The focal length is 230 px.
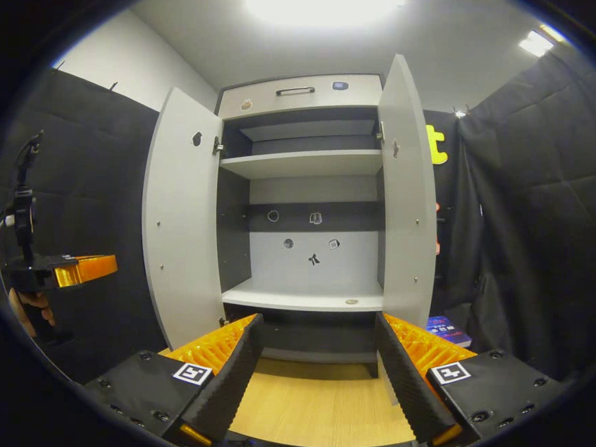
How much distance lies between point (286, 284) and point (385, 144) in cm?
25.2

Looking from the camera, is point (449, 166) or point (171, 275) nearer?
point (171, 275)

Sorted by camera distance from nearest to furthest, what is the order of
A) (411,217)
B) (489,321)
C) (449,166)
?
(411,217) < (489,321) < (449,166)

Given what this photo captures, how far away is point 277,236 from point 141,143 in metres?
0.473

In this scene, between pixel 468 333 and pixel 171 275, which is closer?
pixel 171 275

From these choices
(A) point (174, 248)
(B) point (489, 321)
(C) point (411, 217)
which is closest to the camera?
(C) point (411, 217)

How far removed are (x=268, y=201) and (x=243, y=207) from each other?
0.137 ft

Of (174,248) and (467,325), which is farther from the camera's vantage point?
(467,325)

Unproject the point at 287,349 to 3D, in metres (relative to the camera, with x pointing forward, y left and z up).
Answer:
(0.241, 0.018, -0.181)

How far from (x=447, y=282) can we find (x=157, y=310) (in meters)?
0.506

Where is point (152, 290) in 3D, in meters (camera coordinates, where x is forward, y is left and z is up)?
(0.154, 0.128, -0.064)

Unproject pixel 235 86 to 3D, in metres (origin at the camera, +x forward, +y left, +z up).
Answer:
(0.229, 0.087, 0.200)

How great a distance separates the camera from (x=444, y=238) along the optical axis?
0.393 metres

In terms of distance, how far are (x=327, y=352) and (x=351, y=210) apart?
0.230 meters

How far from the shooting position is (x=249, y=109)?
0.752 ft

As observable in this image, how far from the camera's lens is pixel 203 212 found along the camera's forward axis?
0.234 m

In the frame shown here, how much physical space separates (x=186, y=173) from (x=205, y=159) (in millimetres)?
39

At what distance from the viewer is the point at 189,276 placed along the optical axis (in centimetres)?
20.3

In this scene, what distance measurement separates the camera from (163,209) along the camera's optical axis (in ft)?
0.563

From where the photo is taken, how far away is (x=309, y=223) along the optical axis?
0.343 metres

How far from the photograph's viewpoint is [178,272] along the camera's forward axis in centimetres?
18.9

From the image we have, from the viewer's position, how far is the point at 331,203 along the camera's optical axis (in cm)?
33.4

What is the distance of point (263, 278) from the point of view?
14.02 inches
